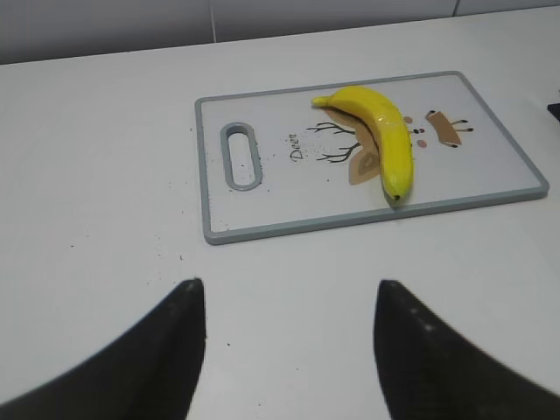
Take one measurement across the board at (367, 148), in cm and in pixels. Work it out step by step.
Physical size ≈ 36.3 cm
Edges: (199, 172), (505, 129)
Apparent size = √((505 − 199)² + (172 − 129)²) = 309 px
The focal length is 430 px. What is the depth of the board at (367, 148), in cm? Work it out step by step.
Depth = focal length × physical size ÷ apparent size = 430 × 36.3 ÷ 309 = 50.5 cm
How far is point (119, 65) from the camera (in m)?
0.608
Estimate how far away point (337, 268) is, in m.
0.401
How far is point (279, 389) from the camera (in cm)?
33.2
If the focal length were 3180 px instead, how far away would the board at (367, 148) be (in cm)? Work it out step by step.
Depth = focal length × physical size ÷ apparent size = 3180 × 36.3 ÷ 309 = 373.6 cm
